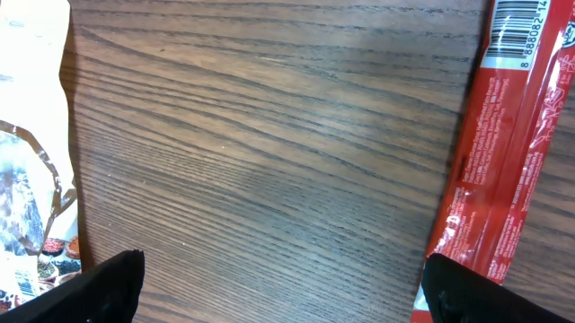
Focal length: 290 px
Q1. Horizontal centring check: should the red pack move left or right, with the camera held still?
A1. left

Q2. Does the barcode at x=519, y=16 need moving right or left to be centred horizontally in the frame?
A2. left

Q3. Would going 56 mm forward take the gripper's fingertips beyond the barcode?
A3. Yes

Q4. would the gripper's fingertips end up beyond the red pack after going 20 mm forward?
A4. No

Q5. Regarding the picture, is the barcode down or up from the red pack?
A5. up

